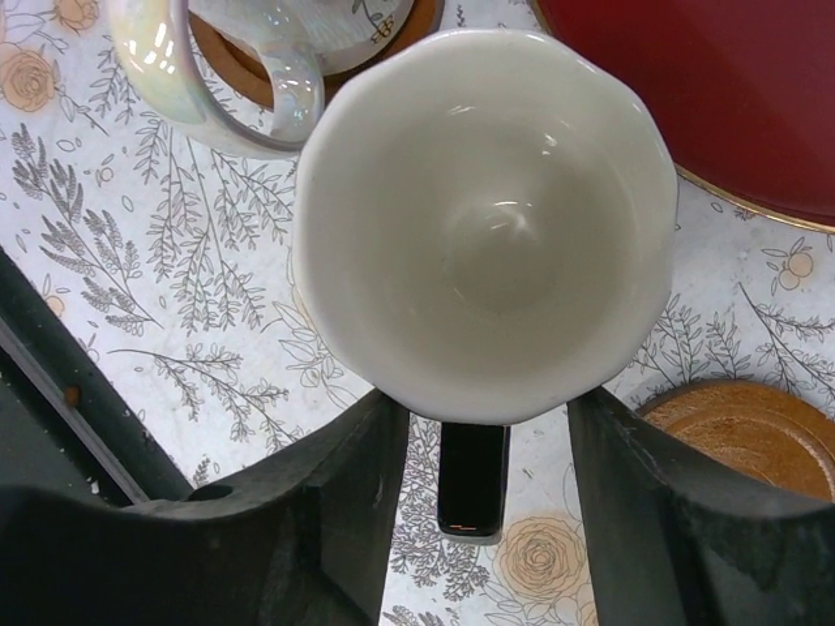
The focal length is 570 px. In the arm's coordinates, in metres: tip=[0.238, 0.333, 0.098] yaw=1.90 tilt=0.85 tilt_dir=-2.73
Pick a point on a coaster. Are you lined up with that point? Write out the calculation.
Coaster: at (740, 420)
Where the gripper would land if lowered straight down: (487, 388)
Error right in the image ≈ 0.092 m
Error up in the image ≈ -0.026 m
Image right, in the arm's axes = (cos(yaw), sin(yaw)) = (cos(1.90), sin(1.90)) = (-0.323, 0.946)
Image up, in the arm's axes = (-sin(yaw), cos(yaw)) = (-0.946, -0.323)
Move = error right × image right + error up × image up = 0.092 × (-0.323, 0.946) + (-0.026) × (-0.946, -0.323) = (-0.005, 0.095) m
Goal = tip + move = (0.238, 0.333) + (-0.005, 0.095) = (0.233, 0.428) m
Distance to move = √((-0.005)² + 0.095²) = 0.095 m
Lined up (within 0.02 m)? 0.095 ≥ 0.02, so no
